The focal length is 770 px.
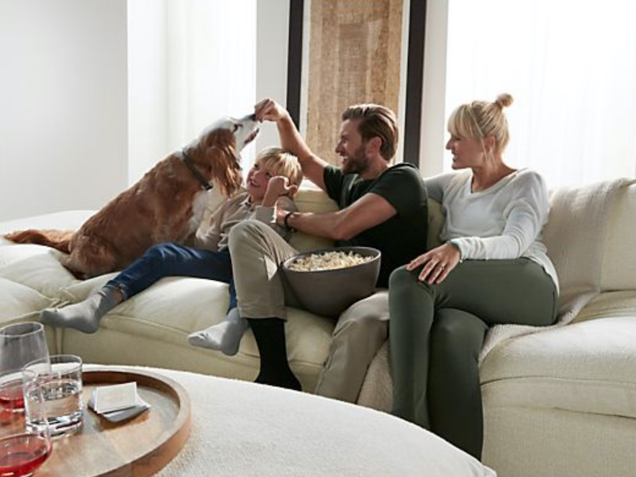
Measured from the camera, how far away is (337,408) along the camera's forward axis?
146 cm

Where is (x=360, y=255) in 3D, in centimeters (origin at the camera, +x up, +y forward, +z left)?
(-5, 233, -13)

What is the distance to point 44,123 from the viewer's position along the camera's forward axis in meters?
5.64

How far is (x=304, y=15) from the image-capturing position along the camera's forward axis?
16.0ft

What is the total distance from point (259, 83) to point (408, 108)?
104 cm

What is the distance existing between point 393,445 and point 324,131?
3719mm

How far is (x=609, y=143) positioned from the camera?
4.42 metres

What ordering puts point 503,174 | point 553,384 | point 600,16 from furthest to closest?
point 600,16 → point 503,174 → point 553,384

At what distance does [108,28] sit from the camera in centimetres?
536

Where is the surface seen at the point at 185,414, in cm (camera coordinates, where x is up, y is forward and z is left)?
(-30, 130, 22)

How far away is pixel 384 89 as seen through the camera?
4.72 metres

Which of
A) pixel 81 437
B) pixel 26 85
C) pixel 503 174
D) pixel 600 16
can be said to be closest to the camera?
pixel 81 437

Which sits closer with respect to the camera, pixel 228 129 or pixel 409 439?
pixel 409 439

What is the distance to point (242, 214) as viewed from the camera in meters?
2.71

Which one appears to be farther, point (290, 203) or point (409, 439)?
point (290, 203)

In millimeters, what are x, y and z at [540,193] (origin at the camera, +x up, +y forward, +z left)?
(132, 2260, -661)

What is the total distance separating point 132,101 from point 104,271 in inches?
120

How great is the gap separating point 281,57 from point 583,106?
191 cm

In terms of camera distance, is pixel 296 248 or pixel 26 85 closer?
pixel 296 248

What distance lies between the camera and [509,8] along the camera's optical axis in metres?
4.53

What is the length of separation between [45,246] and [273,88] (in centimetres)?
246

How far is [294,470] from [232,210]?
65.5 inches

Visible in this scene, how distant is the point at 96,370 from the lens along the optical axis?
5.05 ft
